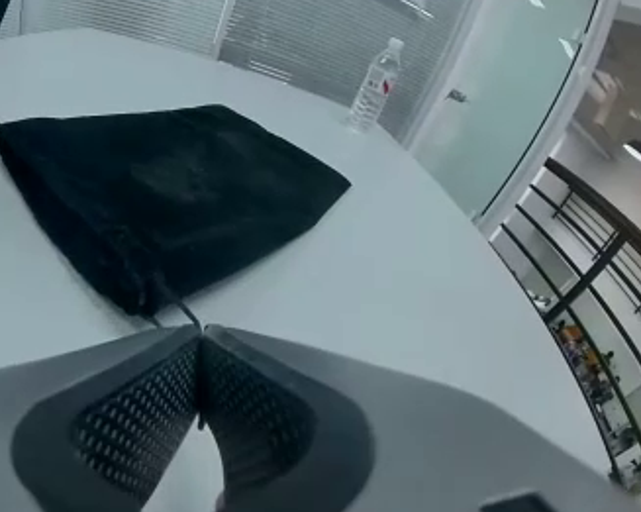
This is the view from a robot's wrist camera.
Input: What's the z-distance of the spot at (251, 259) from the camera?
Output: Estimated at 205 mm.
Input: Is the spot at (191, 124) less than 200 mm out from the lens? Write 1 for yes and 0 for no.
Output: 0
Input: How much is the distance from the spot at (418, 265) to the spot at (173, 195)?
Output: It comes to 261 mm.
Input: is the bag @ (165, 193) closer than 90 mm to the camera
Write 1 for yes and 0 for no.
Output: 0
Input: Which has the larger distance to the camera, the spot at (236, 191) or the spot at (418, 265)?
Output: The spot at (418, 265) sits farther back.
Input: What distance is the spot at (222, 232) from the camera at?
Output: Somewhere near 204 mm.
